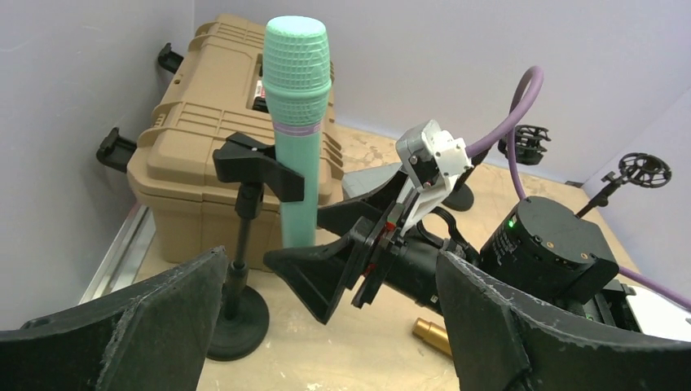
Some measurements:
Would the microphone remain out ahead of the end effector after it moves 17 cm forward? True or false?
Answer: false
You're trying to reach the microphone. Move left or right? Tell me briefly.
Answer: Left!
